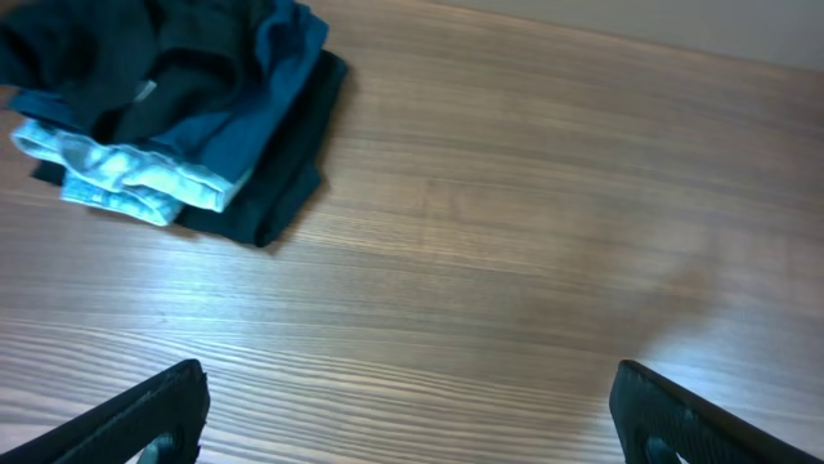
So is the black garment @ [264, 206] left of the fingers, or right of them?
left
State the lateral offset of the blue garment @ [215, 141] with respect to the gripper tips.
left by 18.6cm
remaining TCP advance to the blue garment @ [215, 141]?
31.9cm
